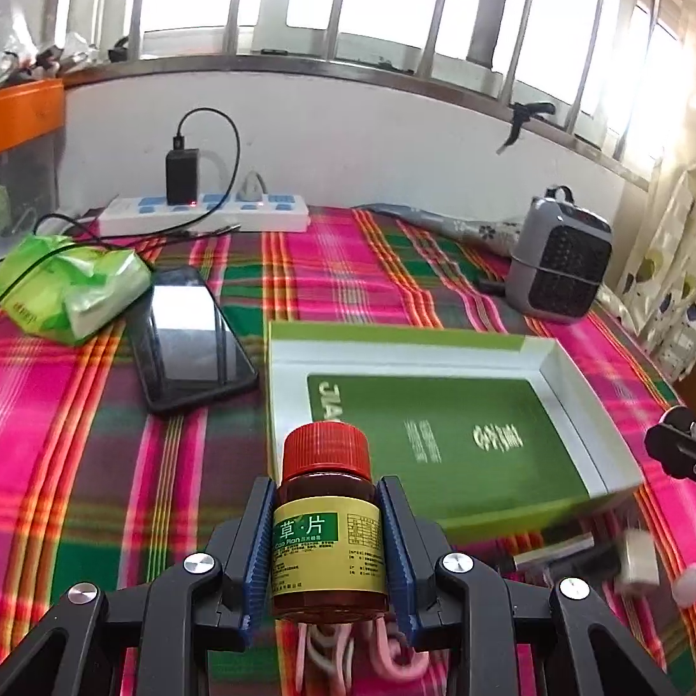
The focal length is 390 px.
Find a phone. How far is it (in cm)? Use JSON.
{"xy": [191, 360], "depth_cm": 25.2}
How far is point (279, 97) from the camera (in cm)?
43.0
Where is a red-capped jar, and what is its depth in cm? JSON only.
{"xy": [326, 538], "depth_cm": 9.0}
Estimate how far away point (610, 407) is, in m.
0.297
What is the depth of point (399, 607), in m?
0.075
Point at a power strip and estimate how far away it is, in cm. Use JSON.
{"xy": [280, 213], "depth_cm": 42.6}
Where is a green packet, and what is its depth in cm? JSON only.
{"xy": [78, 288], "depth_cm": 23.6}
